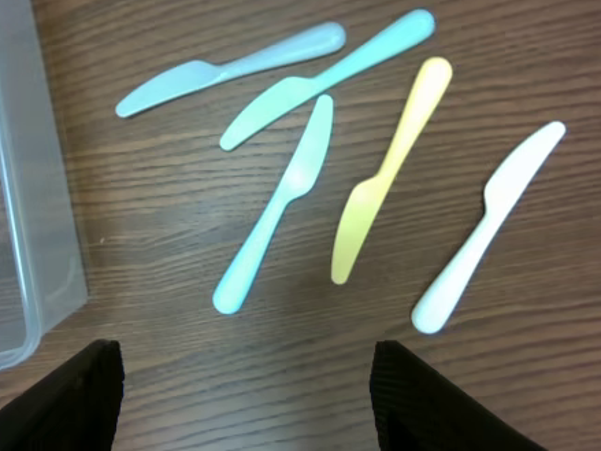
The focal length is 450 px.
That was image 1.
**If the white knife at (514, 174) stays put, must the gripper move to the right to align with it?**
yes

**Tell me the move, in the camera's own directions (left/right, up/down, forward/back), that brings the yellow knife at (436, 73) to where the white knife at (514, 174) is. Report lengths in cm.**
5.3 cm right, 7.1 cm down and 0.3 cm back

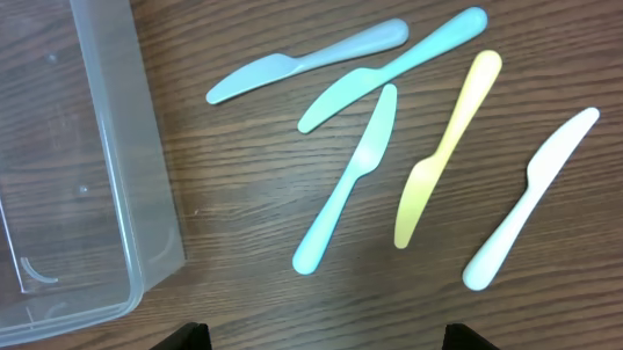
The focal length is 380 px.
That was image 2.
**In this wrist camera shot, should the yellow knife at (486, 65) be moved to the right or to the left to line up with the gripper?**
left

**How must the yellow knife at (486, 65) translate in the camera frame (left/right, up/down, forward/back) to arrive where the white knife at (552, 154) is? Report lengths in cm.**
5.4 cm right, 7.1 cm down and 0.1 cm forward

